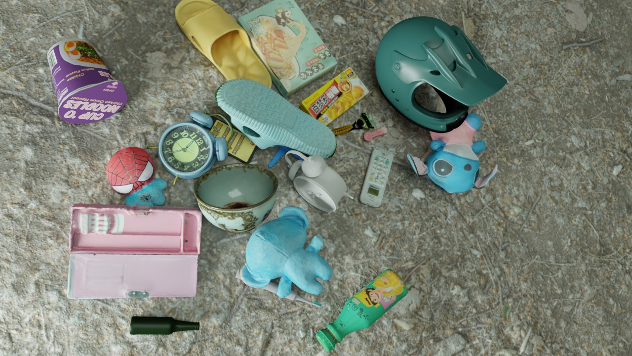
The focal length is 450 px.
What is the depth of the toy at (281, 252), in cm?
89.6
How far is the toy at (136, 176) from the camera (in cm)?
86.5
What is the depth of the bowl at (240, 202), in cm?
88.1
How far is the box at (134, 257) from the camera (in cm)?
85.5
